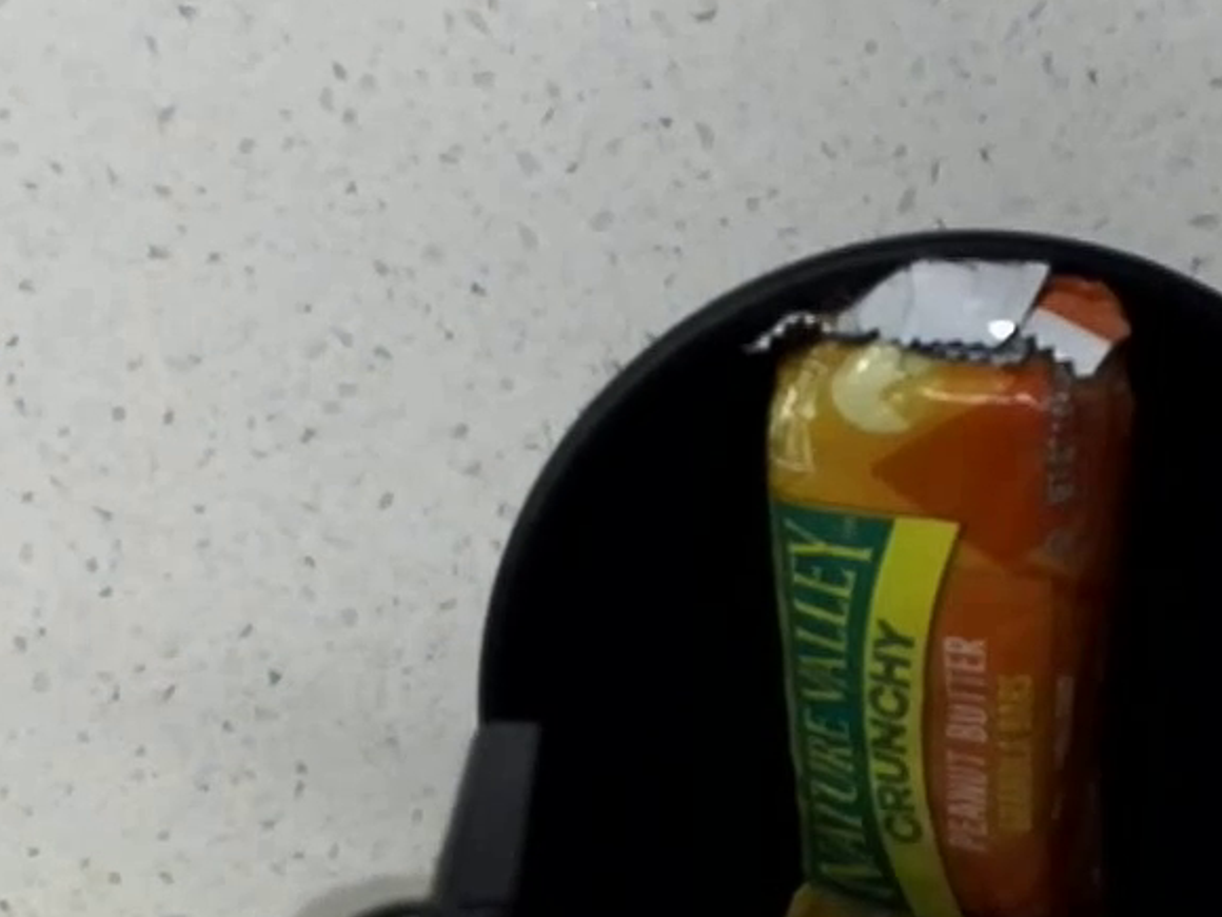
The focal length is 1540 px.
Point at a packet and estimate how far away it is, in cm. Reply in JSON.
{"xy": [955, 405], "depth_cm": 17.3}
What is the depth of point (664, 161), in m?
0.241
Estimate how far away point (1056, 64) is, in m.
0.233
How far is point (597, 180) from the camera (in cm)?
24.2
